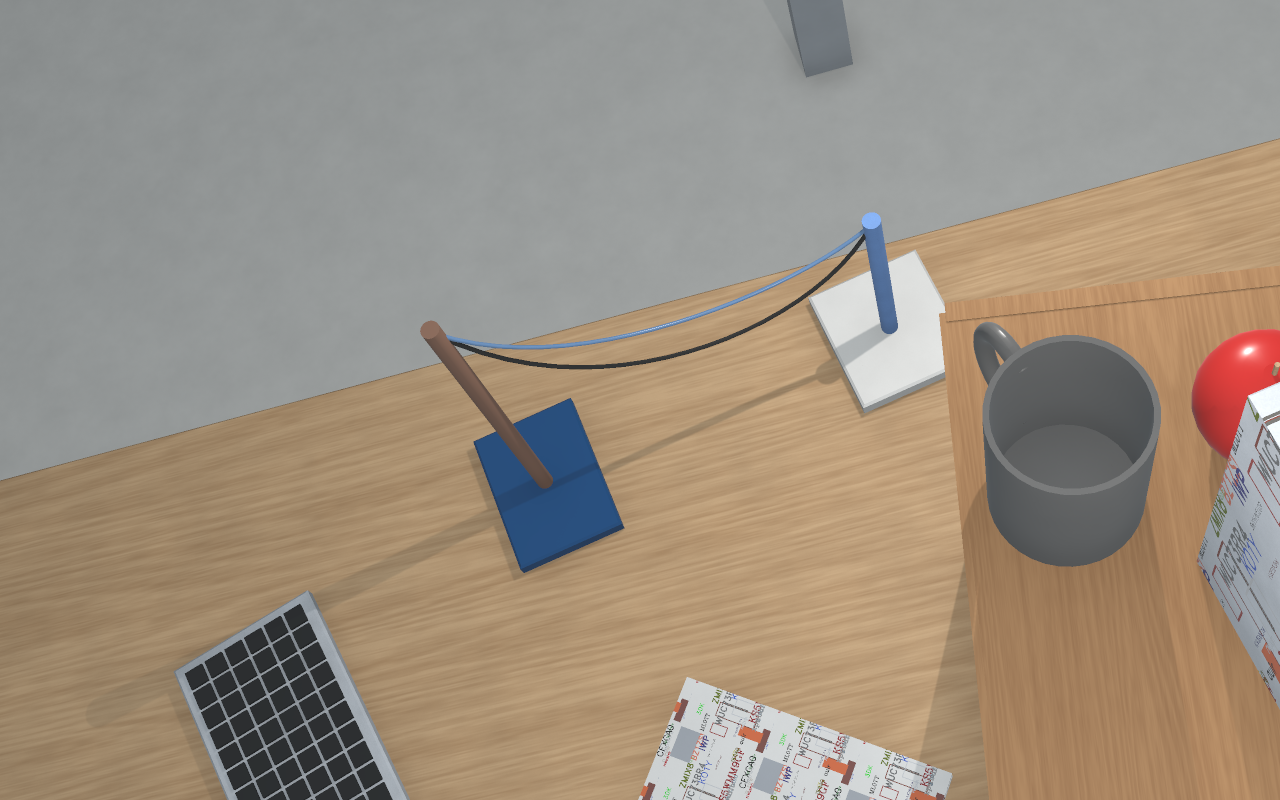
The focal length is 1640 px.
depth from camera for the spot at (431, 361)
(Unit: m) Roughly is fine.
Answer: 2.2 meters.
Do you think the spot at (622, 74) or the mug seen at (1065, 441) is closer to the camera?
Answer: The mug seen at (1065, 441).
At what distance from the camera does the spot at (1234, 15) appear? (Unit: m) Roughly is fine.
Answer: 2.1 meters.
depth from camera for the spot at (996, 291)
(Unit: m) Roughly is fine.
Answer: 1.4 meters.
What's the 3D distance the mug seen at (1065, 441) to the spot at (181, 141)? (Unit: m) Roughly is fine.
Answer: 1.8 meters.
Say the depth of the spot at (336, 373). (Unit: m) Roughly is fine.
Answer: 2.2 meters.
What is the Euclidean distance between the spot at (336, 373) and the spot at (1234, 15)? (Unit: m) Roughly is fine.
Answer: 1.3 meters.
